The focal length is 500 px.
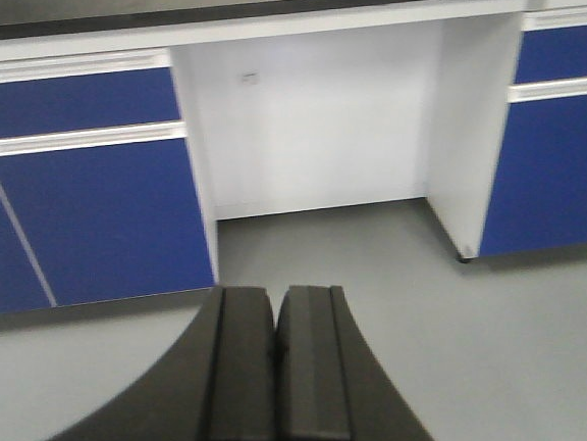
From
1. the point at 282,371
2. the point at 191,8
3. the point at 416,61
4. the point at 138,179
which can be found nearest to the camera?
the point at 282,371

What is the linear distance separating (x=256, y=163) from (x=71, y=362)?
2.286 feet

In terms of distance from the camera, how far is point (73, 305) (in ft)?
4.48

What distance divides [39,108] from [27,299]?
1.693 ft

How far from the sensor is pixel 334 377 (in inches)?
3.39

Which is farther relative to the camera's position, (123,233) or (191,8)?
(123,233)

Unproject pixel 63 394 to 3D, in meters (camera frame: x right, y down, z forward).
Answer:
(-0.523, 0.395, 1.163)

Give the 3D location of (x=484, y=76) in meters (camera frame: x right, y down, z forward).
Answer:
(0.407, -0.308, 1.073)

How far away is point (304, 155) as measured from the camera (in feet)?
4.76

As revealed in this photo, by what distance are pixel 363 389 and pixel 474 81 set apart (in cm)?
116.5

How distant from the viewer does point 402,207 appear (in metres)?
1.65

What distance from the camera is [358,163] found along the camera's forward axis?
149.4 cm

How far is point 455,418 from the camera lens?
110.0cm

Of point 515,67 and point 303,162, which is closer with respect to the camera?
point 515,67

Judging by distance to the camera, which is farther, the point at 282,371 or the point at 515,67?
the point at 515,67

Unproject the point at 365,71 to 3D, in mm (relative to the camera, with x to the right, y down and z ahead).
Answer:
(188, -389, 1306)

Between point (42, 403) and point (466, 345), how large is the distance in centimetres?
98.5

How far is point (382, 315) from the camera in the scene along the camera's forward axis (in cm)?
131.0

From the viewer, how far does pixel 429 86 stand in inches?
53.26

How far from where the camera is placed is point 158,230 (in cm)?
112.5

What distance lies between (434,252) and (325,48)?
66.0 cm

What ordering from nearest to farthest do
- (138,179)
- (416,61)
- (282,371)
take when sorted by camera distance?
(282,371)
(138,179)
(416,61)

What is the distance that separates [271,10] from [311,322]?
2.700 feet
